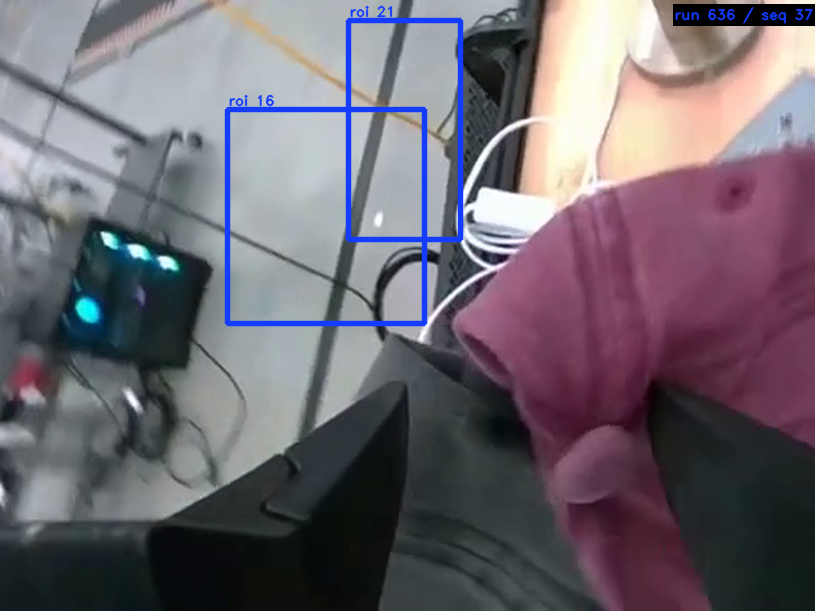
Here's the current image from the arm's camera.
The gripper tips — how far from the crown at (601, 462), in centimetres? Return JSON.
{"value_cm": 2.1}
